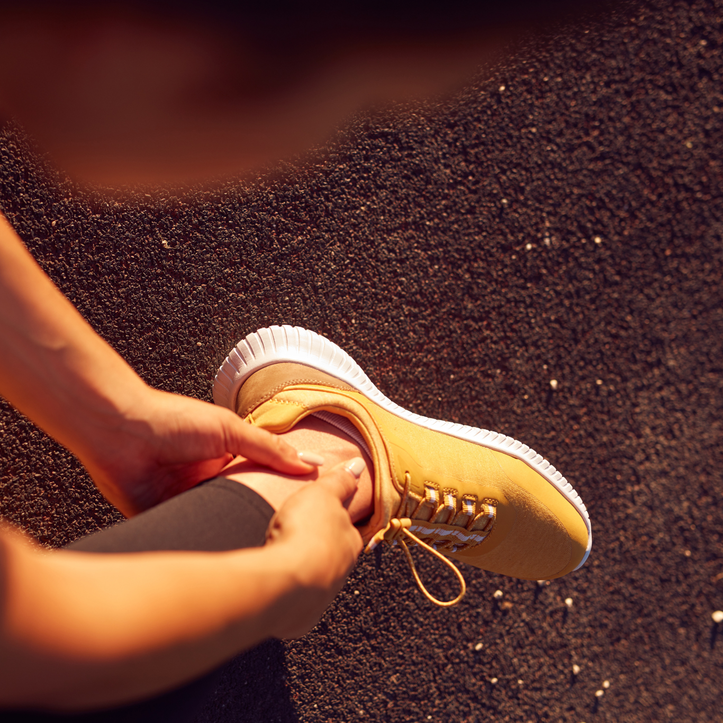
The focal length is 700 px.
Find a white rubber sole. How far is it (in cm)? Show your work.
Location: (357, 377)
Opposite edges: (236, 345), (581, 498)
Span in pixels = √((581 − 236)² + (498 − 345)²) = 377 px
Physical span ≈ 24.6 cm
Depth = focal length × physical span / span in pixels = 700 × 24.6 / 377 = 45.7 cm
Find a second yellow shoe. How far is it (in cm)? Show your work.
Location: (415, 460)
Opposite edges: (233, 349), (584, 560)
Span in pixels = √((584 − 233)² + (560 − 349)²) = 410 px
Physical span ≈ 26.3 cm
Depth = focal length × physical span / span in pixels = 700 × 26.3 / 410 = 44.9 cm
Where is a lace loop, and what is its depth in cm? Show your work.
Location: (435, 553)
Opposite edges: (392, 520), (457, 603)
Span in pixels = √((457 − 392)² + (603 − 520)²) = 105 px
Physical span ≈ 6.0 cm
Depth = focal length × physical span / span in pixels = 700 × 6.0 / 105 = 40.0 cm
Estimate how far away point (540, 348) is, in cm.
52.2
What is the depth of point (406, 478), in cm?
39.9
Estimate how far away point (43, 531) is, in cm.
45.1
